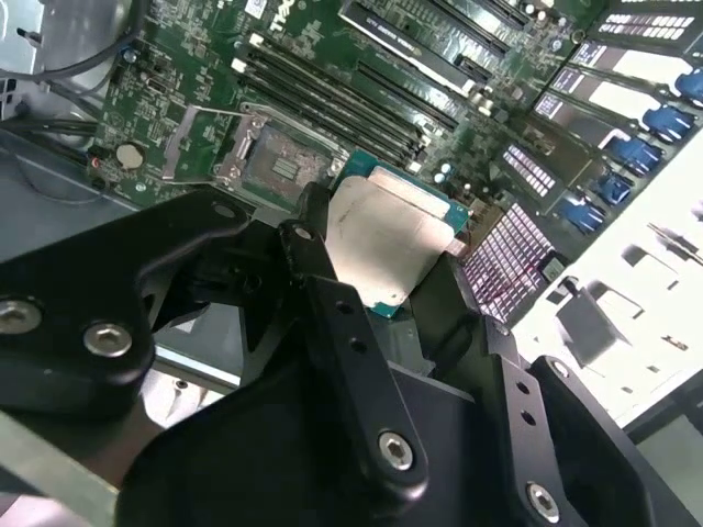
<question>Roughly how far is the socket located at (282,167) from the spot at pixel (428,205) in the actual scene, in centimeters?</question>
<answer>~23.5cm</answer>
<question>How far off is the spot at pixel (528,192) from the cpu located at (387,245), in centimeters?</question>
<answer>~17.8cm</answer>
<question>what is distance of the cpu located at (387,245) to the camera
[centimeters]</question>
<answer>~15.0cm</answer>
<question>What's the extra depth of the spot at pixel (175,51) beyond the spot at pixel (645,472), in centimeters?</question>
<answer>~22.4cm</answer>
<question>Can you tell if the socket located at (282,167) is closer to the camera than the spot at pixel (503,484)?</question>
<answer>No</answer>
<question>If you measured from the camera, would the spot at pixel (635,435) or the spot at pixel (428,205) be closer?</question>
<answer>The spot at pixel (428,205)</answer>
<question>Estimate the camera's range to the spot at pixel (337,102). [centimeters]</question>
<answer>~33.0cm</answer>
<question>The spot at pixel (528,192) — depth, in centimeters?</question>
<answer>~28.7cm</answer>
